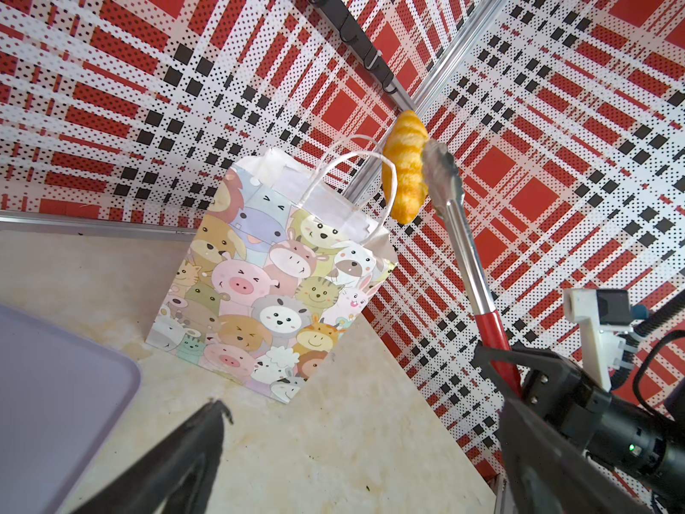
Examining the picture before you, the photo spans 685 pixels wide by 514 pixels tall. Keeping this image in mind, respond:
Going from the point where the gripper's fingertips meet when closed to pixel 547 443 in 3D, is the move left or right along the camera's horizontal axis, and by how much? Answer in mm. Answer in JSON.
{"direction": "right", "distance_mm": 47}

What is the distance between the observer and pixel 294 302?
0.352m

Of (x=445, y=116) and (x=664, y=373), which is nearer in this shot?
(x=664, y=373)

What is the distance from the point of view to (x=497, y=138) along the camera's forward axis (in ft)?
2.152

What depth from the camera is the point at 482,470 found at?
0.671m

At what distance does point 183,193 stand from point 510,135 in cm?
71.5

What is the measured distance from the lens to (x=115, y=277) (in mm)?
428

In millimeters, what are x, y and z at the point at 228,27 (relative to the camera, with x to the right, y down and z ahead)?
(-159, -304, 415)

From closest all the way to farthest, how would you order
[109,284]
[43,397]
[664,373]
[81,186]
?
[43,397] < [109,284] < [81,186] < [664,373]

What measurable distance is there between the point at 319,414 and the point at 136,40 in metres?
0.547

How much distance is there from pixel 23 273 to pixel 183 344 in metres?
0.190

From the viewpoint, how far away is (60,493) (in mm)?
259

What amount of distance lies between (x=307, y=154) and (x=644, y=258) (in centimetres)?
72.0

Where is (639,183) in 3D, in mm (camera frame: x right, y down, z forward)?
(579, -133, 517)

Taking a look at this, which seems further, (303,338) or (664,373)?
(664,373)

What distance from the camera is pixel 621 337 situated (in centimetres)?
24.9

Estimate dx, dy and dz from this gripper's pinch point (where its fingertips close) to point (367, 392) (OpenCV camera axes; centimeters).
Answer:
(4.8, 20.2, 47.8)

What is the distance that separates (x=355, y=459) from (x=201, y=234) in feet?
1.265

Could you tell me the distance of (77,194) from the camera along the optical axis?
47.1 cm

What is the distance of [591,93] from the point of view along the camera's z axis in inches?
22.01

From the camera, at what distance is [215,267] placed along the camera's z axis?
1.067 feet

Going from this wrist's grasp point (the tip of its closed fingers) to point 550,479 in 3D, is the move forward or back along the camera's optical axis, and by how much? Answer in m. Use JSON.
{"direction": "back", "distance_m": 0.028}

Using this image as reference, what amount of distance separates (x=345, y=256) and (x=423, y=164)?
132 mm

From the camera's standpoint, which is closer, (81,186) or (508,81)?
(81,186)

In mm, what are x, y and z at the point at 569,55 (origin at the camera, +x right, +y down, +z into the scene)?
(489, -406, 580)

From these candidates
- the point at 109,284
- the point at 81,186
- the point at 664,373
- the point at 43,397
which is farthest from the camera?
the point at 664,373

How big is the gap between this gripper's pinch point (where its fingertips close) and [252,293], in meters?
0.270
